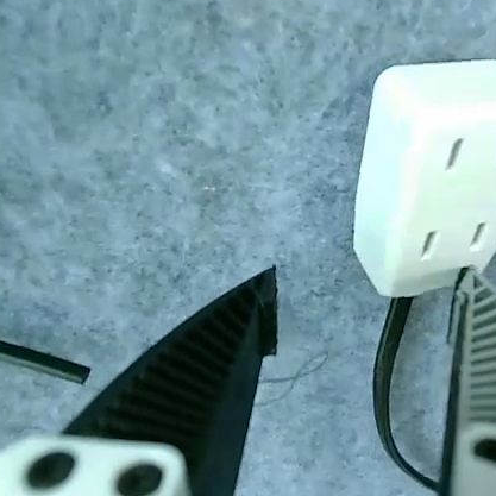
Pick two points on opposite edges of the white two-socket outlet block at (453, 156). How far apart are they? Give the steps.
True size ≈ 5.0 cm
Opposite edges: (433, 287), (469, 61)
Size in pixels = √((469 - 433)² + (287 - 61)²) = 229 px
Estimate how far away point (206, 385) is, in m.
0.094
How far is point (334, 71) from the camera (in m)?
0.106
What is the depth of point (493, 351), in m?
0.097
